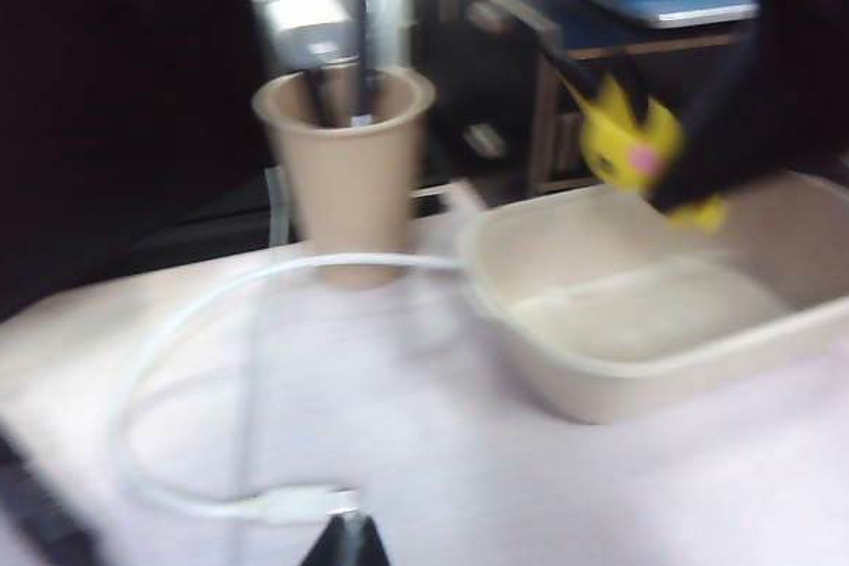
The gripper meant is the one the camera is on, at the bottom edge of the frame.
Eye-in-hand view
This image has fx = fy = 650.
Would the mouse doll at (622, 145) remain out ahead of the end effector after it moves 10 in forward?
Nope.
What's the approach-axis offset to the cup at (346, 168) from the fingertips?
Approx. 20.2 cm.
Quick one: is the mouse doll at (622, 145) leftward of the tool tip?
Nope.
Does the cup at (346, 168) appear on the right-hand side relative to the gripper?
Nope.
